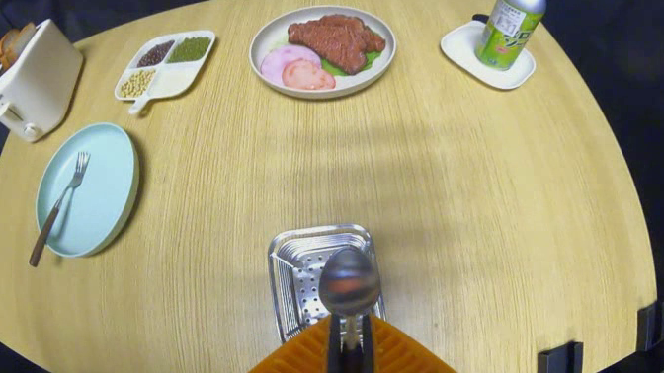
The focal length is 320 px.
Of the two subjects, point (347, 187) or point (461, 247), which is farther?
point (347, 187)

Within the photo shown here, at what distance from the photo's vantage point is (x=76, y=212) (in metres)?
0.343

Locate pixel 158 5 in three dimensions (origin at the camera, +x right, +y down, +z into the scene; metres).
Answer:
(-0.439, -0.510, 0.594)

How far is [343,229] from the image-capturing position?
30.6 cm

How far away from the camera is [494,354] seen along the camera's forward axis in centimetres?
25.4

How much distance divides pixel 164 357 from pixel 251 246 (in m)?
0.186

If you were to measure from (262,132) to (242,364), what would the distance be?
299 mm

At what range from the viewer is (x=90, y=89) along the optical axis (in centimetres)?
45.1

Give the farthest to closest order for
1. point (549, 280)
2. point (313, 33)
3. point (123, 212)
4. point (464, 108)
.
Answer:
point (313, 33) → point (464, 108) → point (123, 212) → point (549, 280)

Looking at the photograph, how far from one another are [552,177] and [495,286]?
0.173 metres

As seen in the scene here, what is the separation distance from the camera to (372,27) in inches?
16.53

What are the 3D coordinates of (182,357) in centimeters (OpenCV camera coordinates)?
(-16.6, 21.0, 27.6)

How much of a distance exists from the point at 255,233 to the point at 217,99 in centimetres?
22.2

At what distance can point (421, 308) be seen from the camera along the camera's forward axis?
28.2 centimetres

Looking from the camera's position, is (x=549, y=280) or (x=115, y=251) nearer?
(x=549, y=280)

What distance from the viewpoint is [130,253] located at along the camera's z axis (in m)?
0.326

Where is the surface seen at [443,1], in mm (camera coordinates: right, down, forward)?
(202, -403, 490)

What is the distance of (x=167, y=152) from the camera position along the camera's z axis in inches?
14.85

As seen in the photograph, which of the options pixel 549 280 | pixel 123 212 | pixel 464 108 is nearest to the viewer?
pixel 549 280

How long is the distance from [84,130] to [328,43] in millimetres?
380

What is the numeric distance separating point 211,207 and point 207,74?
0.242 meters

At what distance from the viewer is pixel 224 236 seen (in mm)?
328
